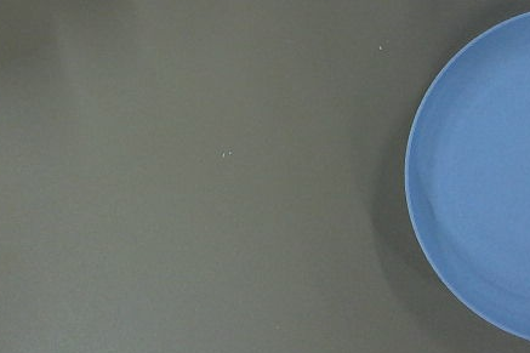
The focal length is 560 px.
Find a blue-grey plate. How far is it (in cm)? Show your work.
Location: (525, 175)
Endpoints: (513, 17), (513, 334)
Apparent size = 334 - 17 = 317 px
True size: about 21.3 cm
Depth = focal length * true size / apparent size = 560 * 21.3 / 317 = 37.6 cm
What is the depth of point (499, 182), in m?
0.40
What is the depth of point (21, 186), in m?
0.42
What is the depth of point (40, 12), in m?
0.42
